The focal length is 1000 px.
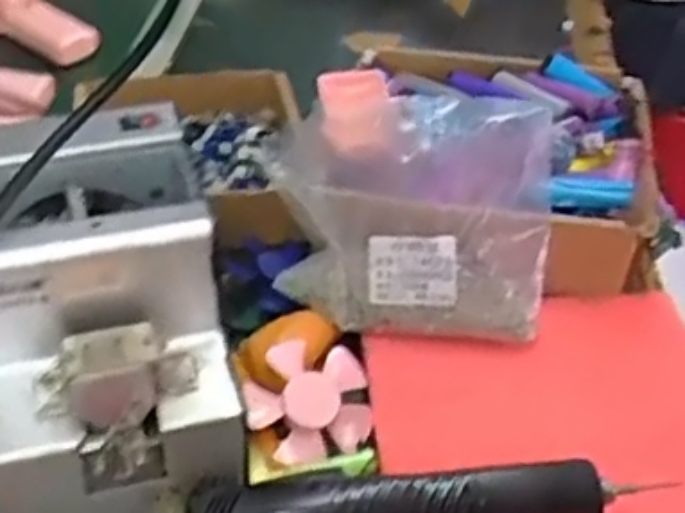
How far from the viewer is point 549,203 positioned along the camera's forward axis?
2.094ft

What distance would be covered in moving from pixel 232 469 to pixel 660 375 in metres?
0.255

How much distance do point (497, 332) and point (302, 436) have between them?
133mm

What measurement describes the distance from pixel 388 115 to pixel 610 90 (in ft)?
0.759

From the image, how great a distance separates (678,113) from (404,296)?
0.753 meters

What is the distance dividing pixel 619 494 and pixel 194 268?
23.4 centimetres

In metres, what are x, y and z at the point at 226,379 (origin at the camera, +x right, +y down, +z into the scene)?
(-0.056, 0.059, 0.474)

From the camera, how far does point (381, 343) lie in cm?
58.4

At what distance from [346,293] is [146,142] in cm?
15.5

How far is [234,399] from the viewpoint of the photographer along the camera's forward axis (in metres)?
0.467

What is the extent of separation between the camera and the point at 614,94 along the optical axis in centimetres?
71.9

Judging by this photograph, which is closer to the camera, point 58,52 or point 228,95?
point 228,95

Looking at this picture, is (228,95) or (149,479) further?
(228,95)

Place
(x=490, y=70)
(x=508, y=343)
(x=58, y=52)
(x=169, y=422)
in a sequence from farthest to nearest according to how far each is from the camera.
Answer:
(x=58, y=52)
(x=490, y=70)
(x=508, y=343)
(x=169, y=422)

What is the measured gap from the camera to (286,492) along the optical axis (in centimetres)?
46.9

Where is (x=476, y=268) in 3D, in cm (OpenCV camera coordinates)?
(7.6, 0.7, 56.8)

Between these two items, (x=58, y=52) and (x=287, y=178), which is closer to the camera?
(x=287, y=178)

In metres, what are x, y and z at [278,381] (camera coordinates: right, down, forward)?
(-0.035, 0.069, 0.550)

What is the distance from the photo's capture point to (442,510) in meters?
0.466

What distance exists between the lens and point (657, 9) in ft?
3.679

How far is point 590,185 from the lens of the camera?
0.627 meters

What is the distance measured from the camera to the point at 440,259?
569 mm

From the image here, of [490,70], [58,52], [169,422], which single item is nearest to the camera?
[169,422]
